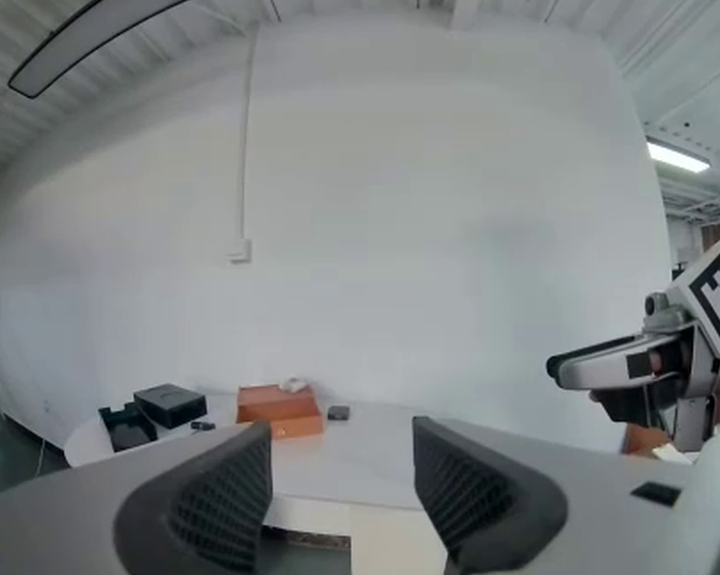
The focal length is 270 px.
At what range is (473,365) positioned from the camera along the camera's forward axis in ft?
2.990

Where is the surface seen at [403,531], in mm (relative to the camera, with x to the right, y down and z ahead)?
(92, 471, 410)

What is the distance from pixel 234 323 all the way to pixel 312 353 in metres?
0.340

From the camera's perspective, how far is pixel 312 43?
101.2 centimetres

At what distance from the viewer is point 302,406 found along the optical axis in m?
0.792

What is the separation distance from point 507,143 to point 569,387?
1074 millimetres

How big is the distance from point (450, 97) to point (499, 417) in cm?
127.6

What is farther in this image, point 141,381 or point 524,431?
point 141,381

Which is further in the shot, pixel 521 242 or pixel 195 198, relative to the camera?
pixel 195 198

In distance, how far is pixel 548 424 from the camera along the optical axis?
875mm

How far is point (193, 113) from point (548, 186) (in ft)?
5.303

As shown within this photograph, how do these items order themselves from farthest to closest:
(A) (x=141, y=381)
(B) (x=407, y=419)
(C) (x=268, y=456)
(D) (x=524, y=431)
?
(A) (x=141, y=381), (D) (x=524, y=431), (B) (x=407, y=419), (C) (x=268, y=456)

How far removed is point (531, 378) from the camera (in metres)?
0.890

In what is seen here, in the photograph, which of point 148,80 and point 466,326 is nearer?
point 466,326

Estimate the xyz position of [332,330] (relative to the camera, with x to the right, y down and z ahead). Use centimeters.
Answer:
(-9.9, 15.5, 95.8)

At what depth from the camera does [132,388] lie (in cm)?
102.5

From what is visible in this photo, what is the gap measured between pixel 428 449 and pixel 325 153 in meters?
1.080

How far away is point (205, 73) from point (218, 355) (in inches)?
55.72

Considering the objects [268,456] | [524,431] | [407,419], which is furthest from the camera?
[524,431]

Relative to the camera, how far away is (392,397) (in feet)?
3.046

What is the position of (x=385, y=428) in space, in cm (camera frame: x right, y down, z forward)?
(7.8, 40.4, 71.7)

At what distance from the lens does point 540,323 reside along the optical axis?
89.6 centimetres

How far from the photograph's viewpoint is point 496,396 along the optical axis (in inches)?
35.34
